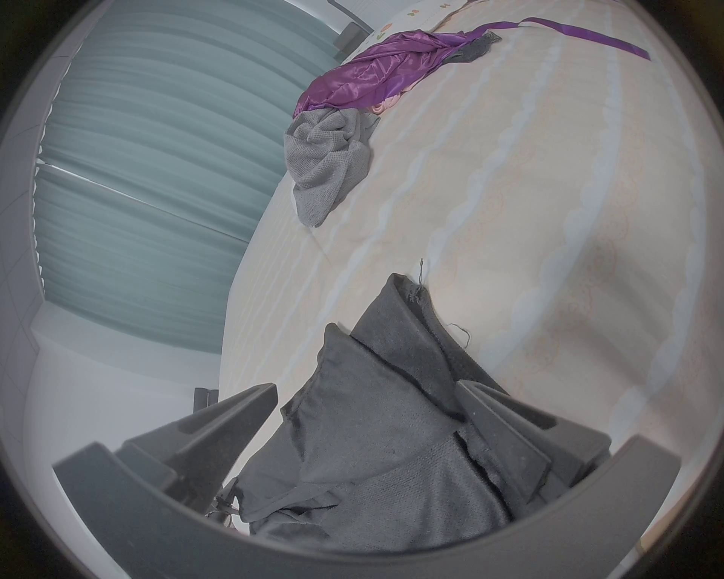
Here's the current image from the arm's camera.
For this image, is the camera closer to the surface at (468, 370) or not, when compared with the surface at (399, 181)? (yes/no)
yes
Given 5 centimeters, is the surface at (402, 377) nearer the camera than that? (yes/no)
no
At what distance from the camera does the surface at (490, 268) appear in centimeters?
The surface at (490, 268) is at a depth of 10.6 centimeters.
